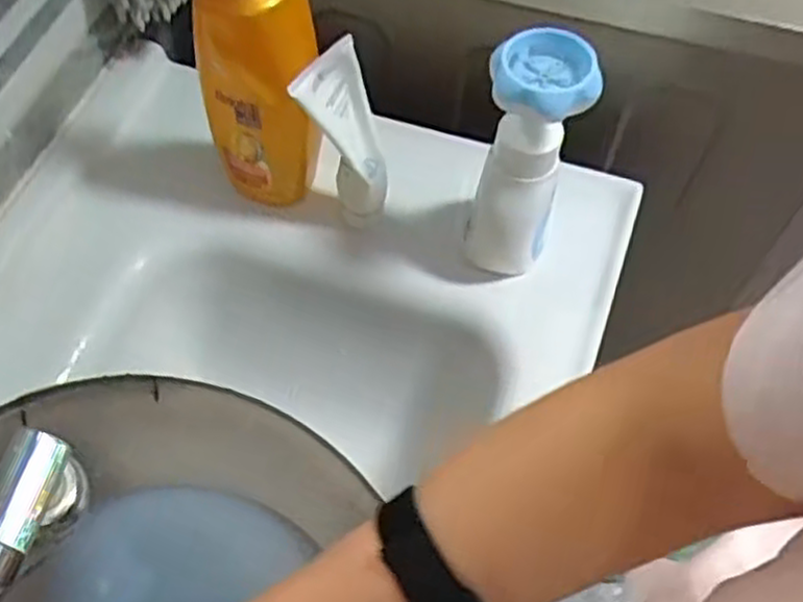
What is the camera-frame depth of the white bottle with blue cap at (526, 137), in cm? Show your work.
Opposite edges: (552, 27), (519, 275)
Physical size parallel to the image plane ≈ 18.4 cm
Size in pixels = √((552 − 519)² + (275 − 27)²) = 250 px
Focal length ≈ 790 px
Depth = focal length × physical size / size in pixels = 790 × 18.4 / 250 = 58.1 cm
